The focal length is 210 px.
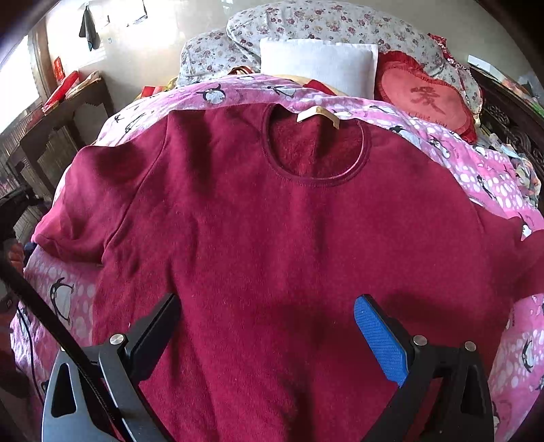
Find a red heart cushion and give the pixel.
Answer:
(424,99)

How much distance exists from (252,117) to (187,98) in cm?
14.9

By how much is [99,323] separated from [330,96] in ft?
1.50

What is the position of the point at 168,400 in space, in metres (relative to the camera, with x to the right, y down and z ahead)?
(-0.071, 0.118, 0.100)

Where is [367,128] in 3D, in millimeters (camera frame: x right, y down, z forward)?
(106, -112, 184)

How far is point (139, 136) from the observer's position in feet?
0.63

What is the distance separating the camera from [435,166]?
16.1 cm

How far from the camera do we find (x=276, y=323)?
0.410 ft

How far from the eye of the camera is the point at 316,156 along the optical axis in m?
0.17

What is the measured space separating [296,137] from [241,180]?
0.226 ft

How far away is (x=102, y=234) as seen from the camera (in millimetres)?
156

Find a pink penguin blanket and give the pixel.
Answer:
(476, 163)

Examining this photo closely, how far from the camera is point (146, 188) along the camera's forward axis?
0.538 feet

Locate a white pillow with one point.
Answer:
[319, 64]

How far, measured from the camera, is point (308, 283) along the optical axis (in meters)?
0.13

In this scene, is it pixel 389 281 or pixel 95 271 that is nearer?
pixel 389 281

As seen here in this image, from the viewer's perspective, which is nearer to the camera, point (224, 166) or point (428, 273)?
point (428, 273)

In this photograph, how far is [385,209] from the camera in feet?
0.47

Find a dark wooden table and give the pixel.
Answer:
(68,101)

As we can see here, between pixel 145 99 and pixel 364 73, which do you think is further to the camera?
pixel 364 73

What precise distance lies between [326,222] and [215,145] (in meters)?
0.12

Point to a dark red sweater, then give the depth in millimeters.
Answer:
[272, 238], 151 millimeters
